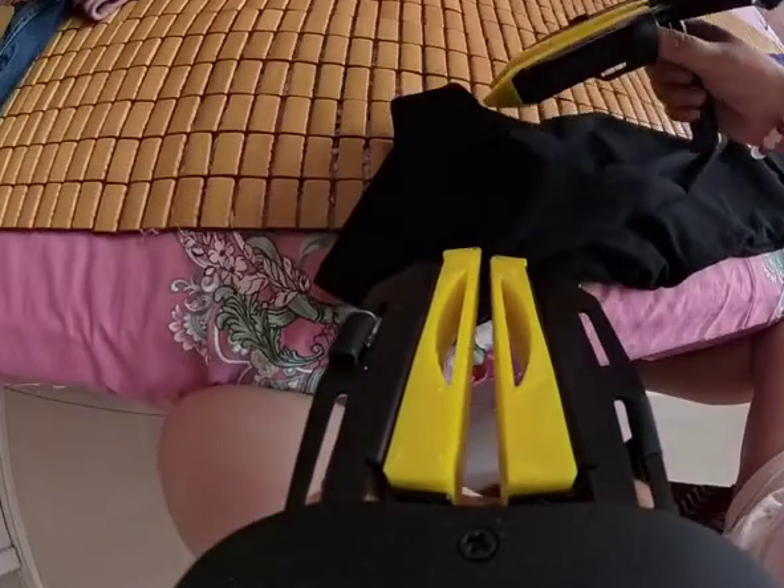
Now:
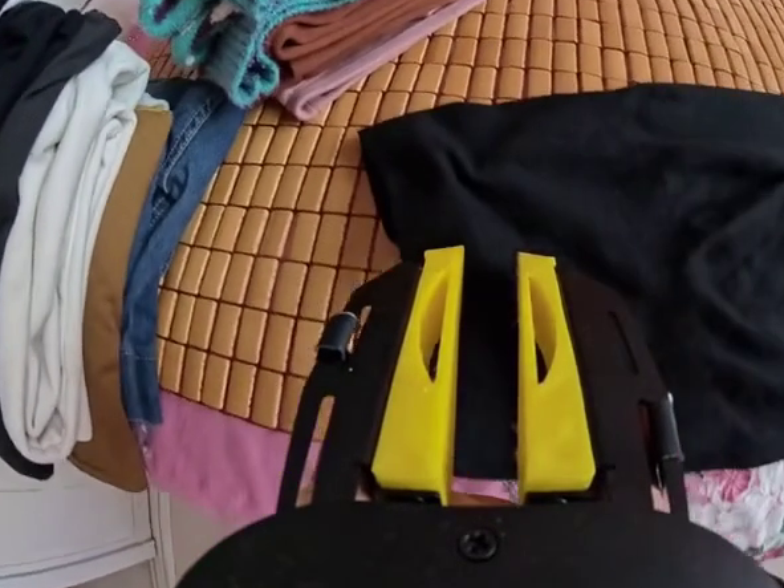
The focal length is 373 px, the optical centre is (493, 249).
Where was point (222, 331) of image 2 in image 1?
[11, 166]
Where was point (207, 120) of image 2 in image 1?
[33, 17]
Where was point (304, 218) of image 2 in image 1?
[81, 79]
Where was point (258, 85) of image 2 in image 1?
out of view
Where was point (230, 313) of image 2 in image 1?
[19, 152]
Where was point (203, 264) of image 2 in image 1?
[9, 126]
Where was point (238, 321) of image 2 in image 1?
[23, 157]
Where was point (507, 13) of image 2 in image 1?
out of view
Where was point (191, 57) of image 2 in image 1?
out of view
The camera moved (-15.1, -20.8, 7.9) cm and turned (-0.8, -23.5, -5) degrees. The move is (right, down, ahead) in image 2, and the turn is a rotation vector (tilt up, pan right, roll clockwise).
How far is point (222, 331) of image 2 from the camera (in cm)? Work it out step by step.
In image 1: (11, 166)
Lens distortion: too large to triangulate
Estimated depth ≈ 28.3 cm
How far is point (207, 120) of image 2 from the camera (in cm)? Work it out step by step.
In image 1: (33, 17)
Lens distortion: too large to triangulate
Estimated depth ≈ 28.4 cm
